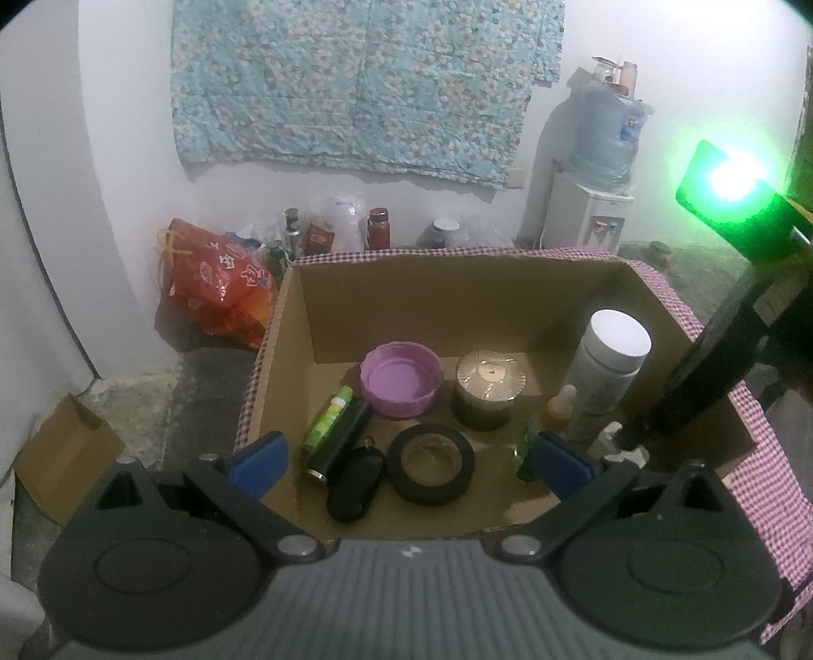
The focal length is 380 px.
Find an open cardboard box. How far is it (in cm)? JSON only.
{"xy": [508, 305], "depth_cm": 34.9}
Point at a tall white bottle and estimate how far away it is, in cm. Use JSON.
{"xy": [610, 368], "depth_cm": 24.1}
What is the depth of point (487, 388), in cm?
29.1
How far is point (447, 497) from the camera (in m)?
0.255
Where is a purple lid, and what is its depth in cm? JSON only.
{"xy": [400, 378], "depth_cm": 33.5}
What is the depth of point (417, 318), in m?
0.350
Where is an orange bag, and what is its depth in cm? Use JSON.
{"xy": [218, 285], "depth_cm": 86.3}
